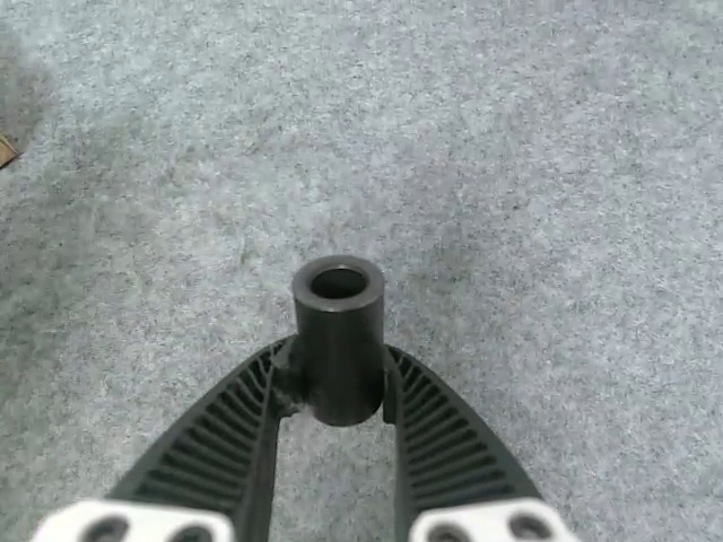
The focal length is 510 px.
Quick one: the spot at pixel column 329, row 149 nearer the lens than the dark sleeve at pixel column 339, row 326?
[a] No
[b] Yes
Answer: a
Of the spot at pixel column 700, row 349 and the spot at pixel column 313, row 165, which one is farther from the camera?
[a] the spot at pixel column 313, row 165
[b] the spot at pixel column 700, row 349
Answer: a
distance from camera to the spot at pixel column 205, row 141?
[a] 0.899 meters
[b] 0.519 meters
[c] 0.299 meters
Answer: c
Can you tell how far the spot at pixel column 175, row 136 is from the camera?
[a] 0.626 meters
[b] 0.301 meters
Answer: b
